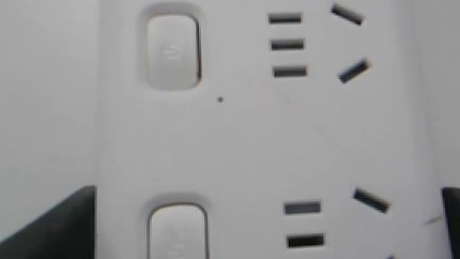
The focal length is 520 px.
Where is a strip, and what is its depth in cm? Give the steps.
Position in the image: (251, 142)
Endpoints: (100, 130), (429, 130)
Size in pixels = 429 - 100 = 329 px
Actual size ≈ 7.2 cm
Depth = focal length × actual size / size in pixels = 520 × 7.2 / 329 = 11.4 cm
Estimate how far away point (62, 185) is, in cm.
13.4
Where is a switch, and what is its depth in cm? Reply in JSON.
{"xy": [177, 250], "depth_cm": 10.5}
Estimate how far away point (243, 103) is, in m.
0.113
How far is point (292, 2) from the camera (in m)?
0.117
